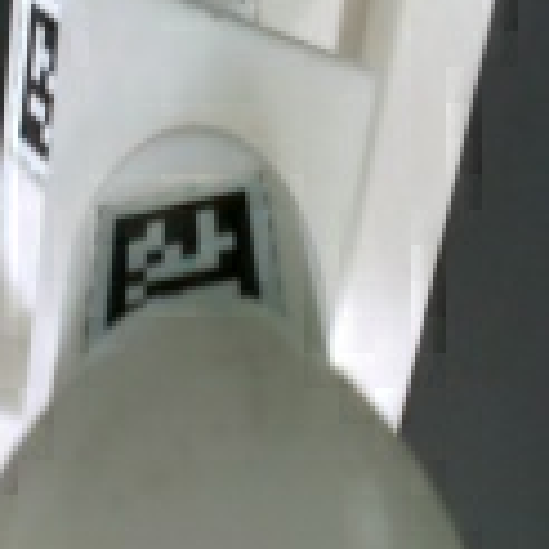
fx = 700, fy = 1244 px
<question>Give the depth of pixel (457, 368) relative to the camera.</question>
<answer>22.6cm</answer>
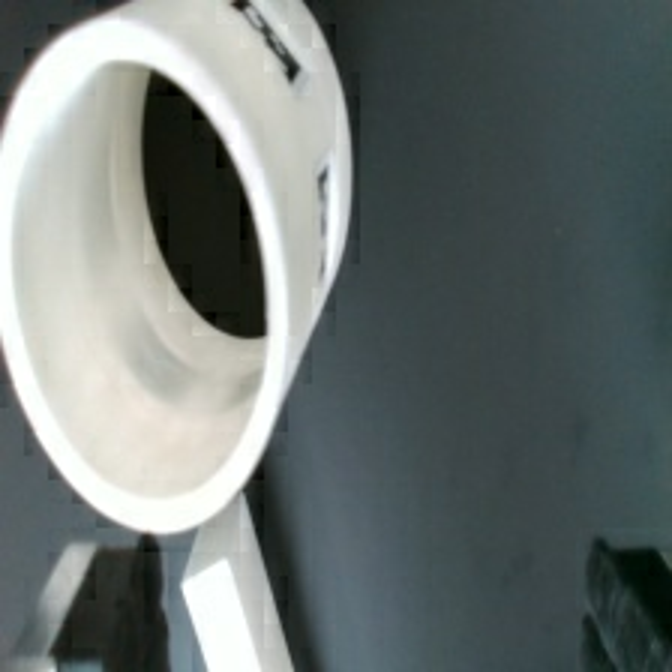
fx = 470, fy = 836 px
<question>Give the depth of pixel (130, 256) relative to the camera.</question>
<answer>16.2cm</answer>
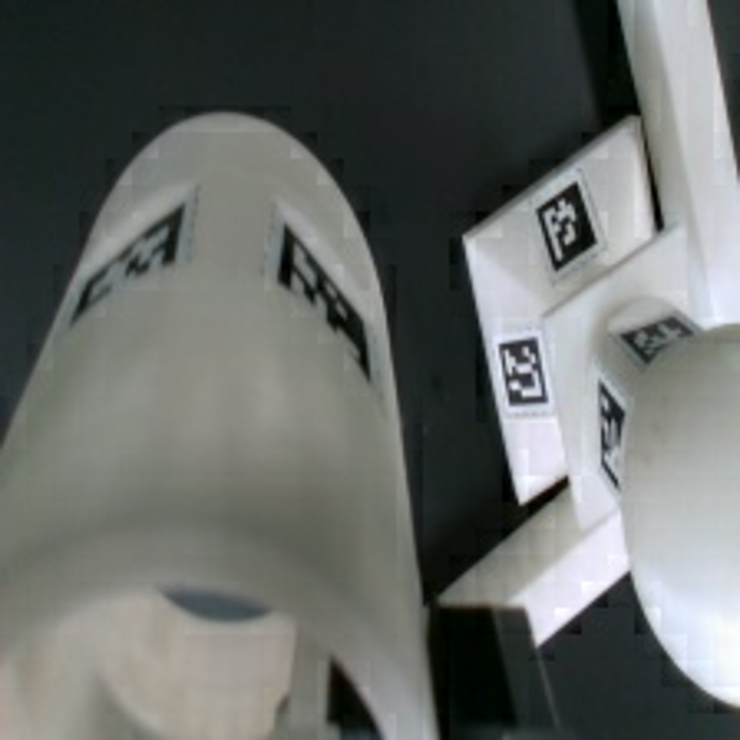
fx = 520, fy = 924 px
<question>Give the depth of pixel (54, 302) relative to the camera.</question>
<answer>25.8cm</answer>
